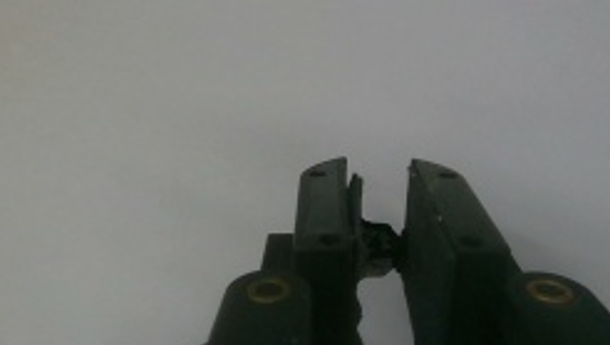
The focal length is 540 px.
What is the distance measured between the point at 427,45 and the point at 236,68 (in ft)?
0.216

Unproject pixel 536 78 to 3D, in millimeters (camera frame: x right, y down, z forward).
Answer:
(74, -30, 169)

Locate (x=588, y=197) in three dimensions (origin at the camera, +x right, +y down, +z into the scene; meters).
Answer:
(0.079, 0.007, 0.147)

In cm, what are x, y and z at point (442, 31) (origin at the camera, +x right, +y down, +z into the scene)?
(4.8, -4.9, 18.5)

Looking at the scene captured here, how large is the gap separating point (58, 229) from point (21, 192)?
0.021 metres

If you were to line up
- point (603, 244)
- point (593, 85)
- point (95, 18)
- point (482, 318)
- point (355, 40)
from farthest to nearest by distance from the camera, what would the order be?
point (95, 18) → point (355, 40) → point (593, 85) → point (603, 244) → point (482, 318)

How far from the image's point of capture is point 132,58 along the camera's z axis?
0.197m

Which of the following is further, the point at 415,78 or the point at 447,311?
the point at 415,78

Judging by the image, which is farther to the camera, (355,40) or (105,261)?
(355,40)

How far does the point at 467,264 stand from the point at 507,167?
0.097m

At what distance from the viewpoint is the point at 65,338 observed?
0.147 metres

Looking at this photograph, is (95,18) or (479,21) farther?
(95,18)

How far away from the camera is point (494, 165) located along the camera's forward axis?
15.6 cm

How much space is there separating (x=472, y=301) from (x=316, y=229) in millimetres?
23

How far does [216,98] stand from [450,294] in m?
0.129

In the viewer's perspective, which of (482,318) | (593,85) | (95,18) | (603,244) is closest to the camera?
(482,318)

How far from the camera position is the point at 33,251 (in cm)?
16.2

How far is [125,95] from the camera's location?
7.43 inches

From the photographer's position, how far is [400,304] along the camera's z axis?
0.451 ft

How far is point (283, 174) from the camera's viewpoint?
16.4cm

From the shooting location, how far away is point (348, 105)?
0.571ft

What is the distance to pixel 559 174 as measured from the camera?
15.1cm

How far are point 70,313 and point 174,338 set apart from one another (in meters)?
0.032
